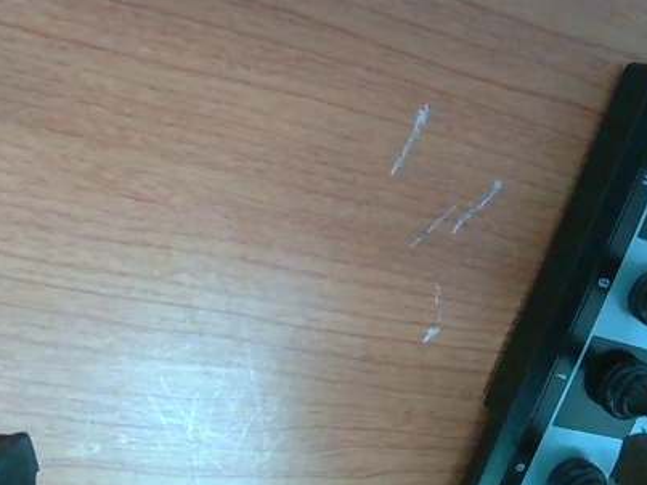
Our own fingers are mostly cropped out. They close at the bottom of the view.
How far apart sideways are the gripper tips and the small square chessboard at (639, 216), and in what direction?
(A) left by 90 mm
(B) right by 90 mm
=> (B)
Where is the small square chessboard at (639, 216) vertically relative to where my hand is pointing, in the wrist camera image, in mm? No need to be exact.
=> Up by 4 mm
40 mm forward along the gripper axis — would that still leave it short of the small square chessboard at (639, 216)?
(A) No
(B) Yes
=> (B)
